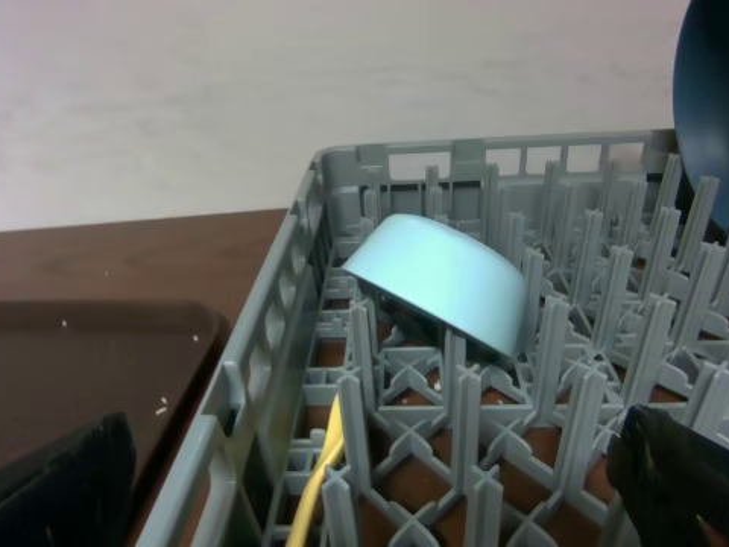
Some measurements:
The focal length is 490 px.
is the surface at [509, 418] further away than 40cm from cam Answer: no
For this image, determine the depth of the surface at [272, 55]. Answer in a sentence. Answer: It's 52.6cm away.
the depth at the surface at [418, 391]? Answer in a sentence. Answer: I'd say 32.1cm.
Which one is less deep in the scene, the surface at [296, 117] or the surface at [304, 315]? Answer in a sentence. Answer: The closer one is the surface at [304, 315].
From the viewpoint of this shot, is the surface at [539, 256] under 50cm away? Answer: yes
